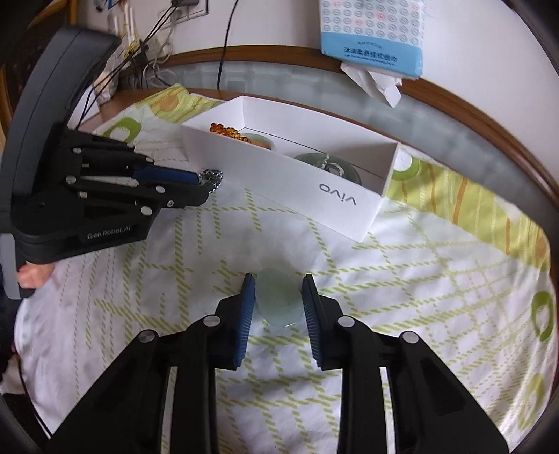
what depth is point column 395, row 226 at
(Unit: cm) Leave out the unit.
16.2

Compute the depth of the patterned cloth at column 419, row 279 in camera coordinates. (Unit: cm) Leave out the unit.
13.0

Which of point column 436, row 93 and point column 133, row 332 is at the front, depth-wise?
point column 133, row 332

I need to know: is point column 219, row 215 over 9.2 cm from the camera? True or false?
True.

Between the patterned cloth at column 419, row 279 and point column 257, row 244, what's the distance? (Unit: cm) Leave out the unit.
12.2

